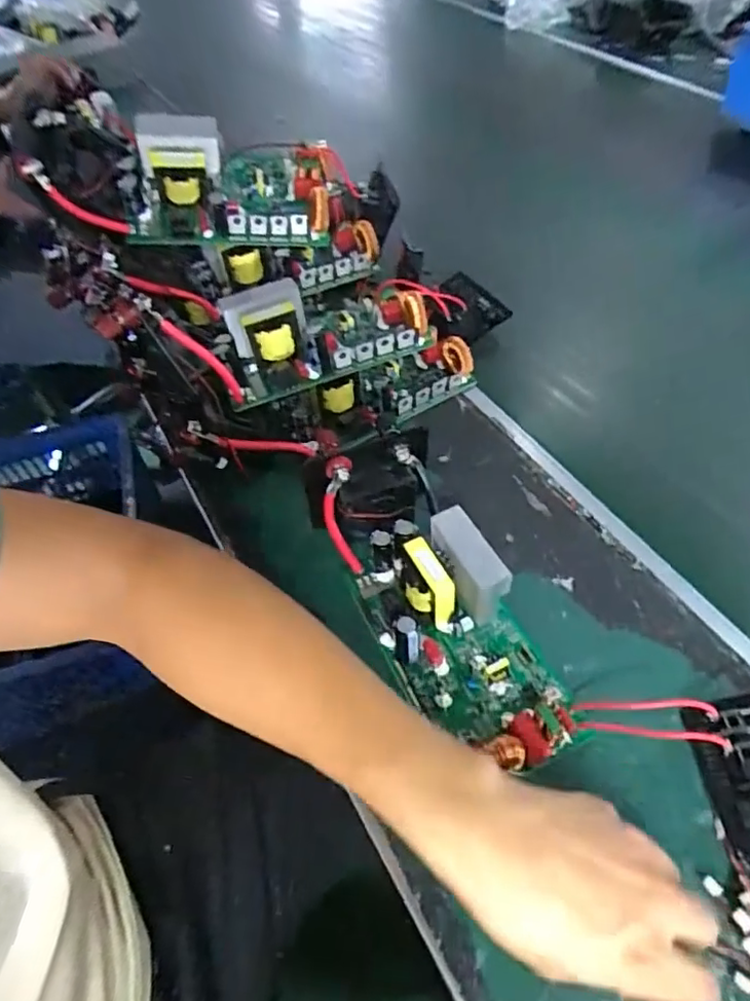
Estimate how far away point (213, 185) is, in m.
0.551
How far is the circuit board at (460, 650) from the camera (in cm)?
41.0
